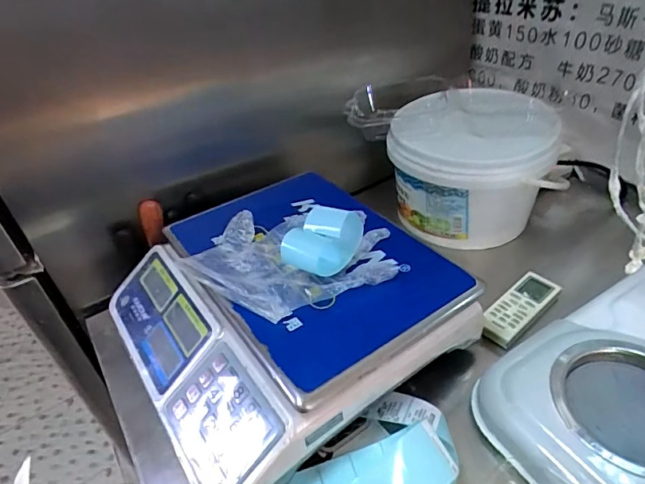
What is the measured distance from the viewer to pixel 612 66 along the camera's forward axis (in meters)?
0.672

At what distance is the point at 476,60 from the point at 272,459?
74.0 centimetres

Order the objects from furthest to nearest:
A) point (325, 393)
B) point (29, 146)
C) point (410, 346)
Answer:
point (29, 146) > point (410, 346) > point (325, 393)

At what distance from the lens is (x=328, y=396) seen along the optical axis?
0.381 m

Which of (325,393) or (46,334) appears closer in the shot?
(325,393)

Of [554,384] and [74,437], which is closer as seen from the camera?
[554,384]

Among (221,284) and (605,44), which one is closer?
(221,284)

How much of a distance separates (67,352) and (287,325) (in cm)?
40.1

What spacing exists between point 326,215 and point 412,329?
153 millimetres

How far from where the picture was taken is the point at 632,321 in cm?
49.0

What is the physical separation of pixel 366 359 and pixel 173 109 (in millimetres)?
748

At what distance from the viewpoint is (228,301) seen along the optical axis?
44.8 centimetres

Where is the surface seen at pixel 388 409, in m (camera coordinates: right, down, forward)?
(0.067, 0.168, 0.451)

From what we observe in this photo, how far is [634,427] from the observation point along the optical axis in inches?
15.98

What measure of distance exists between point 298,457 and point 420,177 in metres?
0.381

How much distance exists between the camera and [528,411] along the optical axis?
0.421 metres

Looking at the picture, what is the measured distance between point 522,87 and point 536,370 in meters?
0.538

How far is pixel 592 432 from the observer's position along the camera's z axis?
406 mm

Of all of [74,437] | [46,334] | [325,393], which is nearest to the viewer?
[325,393]

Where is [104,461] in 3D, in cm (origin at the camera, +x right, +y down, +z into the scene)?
(-61.0, 61.5, 125.9)

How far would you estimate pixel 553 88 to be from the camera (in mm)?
751

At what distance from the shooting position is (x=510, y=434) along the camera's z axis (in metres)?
0.411

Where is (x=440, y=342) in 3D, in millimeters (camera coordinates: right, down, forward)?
(120, 102, 455)
